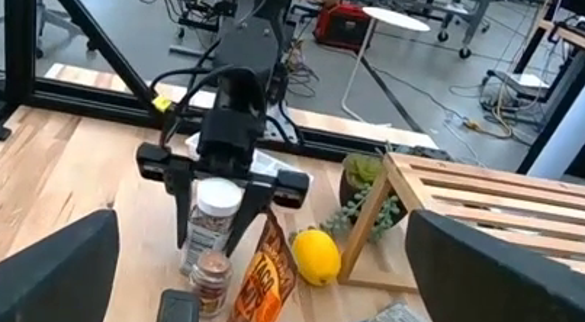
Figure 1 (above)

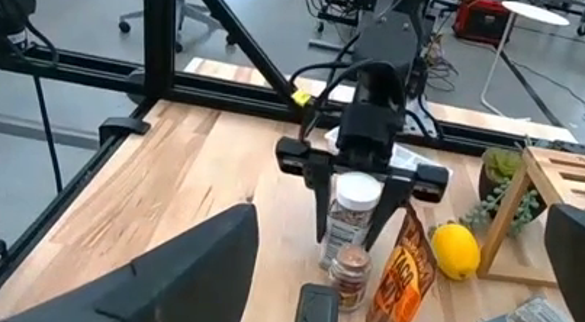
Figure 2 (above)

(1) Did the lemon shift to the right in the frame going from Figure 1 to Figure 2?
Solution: Yes.
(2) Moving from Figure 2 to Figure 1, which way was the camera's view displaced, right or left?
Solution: Right.
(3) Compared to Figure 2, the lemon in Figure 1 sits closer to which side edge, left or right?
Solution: Left.
